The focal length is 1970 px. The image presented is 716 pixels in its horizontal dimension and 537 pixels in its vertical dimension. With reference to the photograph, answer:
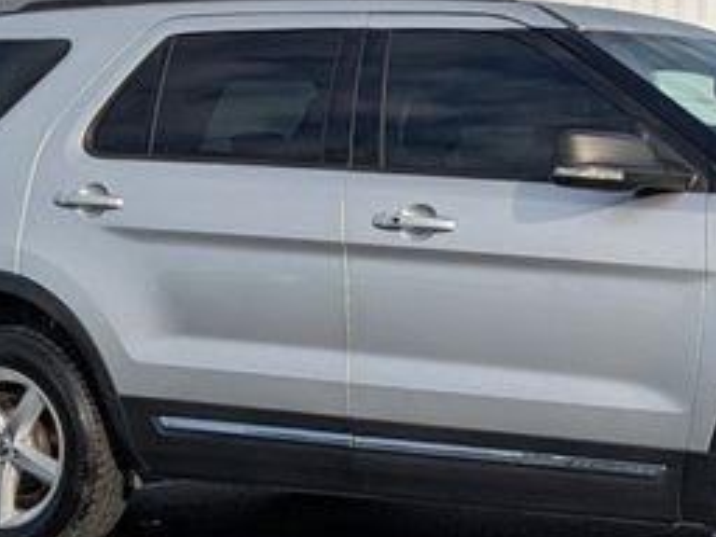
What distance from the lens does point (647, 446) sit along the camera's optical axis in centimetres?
586

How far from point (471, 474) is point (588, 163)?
3.56 feet

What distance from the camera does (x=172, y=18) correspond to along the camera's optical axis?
7055mm

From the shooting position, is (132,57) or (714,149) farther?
(132,57)

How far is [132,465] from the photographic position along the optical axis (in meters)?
6.92

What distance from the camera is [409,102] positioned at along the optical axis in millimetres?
6410

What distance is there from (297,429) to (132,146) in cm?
118

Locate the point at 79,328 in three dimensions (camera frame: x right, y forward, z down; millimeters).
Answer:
(-945, 6877, 209)

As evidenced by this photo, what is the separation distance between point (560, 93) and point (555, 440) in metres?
1.08

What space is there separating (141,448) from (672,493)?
1.93 meters

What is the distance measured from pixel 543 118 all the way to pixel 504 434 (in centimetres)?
99

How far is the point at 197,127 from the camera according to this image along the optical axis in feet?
22.4

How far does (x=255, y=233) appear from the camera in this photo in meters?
6.51

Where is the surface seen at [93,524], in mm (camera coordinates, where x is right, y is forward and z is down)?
(-912, 6918, 888)

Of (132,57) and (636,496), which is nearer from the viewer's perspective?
(636,496)

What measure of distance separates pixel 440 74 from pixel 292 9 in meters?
0.67

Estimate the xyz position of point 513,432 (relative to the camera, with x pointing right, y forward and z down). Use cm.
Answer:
(48, 605, 50)

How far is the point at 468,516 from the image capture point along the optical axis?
7.80 meters

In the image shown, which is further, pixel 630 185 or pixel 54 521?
pixel 54 521

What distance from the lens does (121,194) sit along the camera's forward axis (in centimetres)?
682

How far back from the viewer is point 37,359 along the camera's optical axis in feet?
22.7
